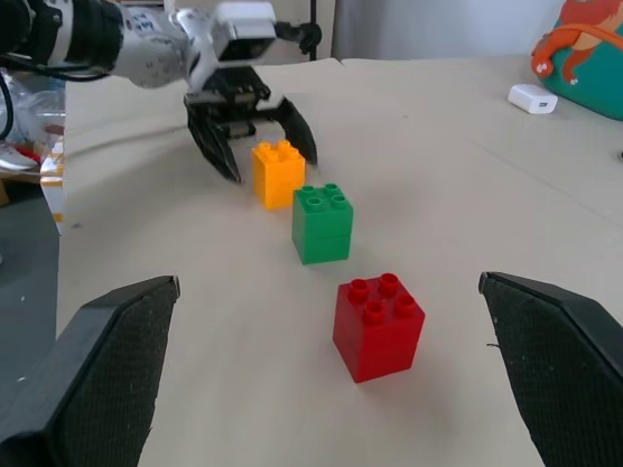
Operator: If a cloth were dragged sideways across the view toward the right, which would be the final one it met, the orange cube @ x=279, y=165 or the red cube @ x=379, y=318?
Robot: the red cube
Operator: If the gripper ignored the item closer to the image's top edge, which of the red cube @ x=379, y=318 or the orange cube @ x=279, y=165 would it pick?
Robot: the red cube
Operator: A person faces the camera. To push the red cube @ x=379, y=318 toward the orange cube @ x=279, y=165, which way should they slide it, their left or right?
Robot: right
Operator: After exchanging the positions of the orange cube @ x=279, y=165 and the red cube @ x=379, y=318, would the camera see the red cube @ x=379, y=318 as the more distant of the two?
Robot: yes
